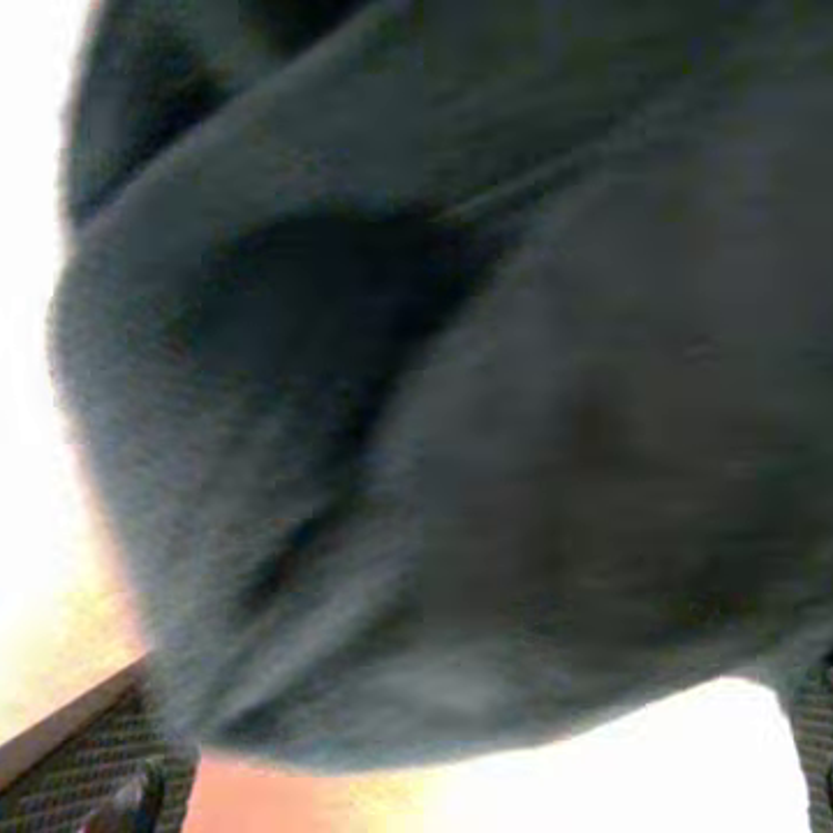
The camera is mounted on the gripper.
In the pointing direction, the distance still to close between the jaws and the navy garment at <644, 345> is 0.4 inches.
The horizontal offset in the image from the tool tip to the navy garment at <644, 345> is 0.7 inches to the right.
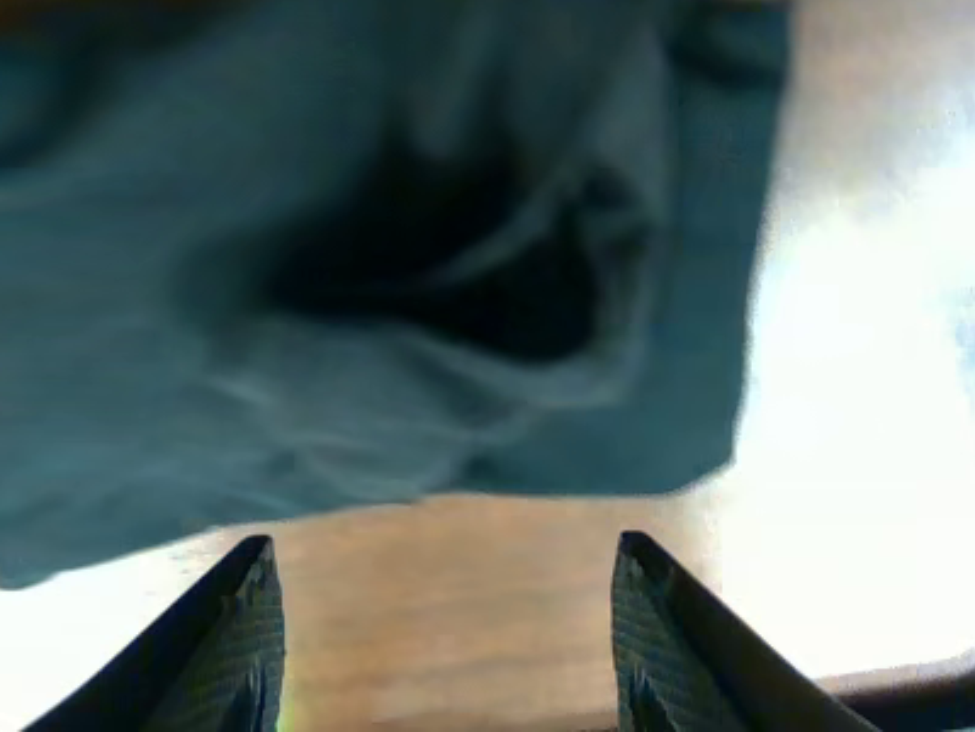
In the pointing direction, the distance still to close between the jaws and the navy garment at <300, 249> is 5.0 inches.
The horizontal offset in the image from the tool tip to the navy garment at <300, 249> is 1.6 inches to the left.
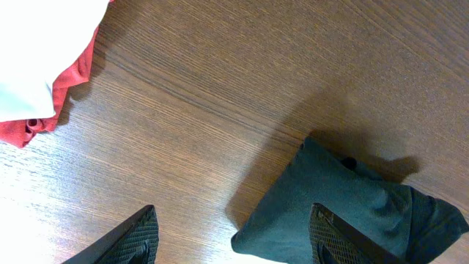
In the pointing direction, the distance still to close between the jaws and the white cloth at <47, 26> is 5.5 inches.
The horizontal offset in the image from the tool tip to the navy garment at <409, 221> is 8.6 inches to the right.
